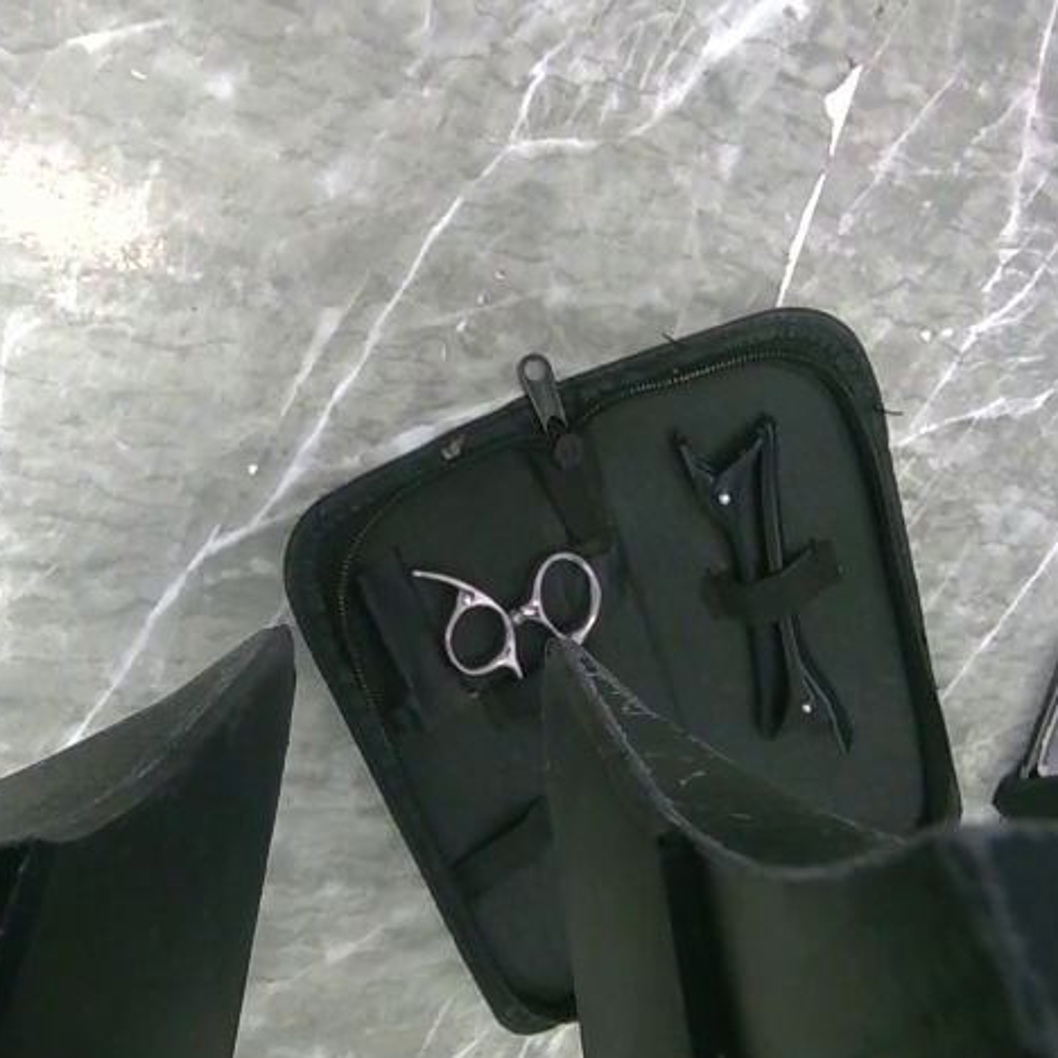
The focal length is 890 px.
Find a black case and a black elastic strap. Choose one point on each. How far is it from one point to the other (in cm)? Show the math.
Black case: pixel (498, 496), depth ≈ 27.6 cm
Black elastic strap: pixel (765, 600), depth ≈ 29.9 cm
Offset across the image ≈ 9.7 cm
Depth offset = 29.9 − 27.6 = 2.3 cm
Total distance = √(offset across the image² + depth offset²) = √(9.7² + 2.3²) = 10.0 cm
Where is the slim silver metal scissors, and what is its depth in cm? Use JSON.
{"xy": [469, 597], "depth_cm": 27.5}
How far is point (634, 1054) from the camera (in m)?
0.079
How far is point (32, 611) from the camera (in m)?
0.242
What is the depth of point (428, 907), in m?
0.307
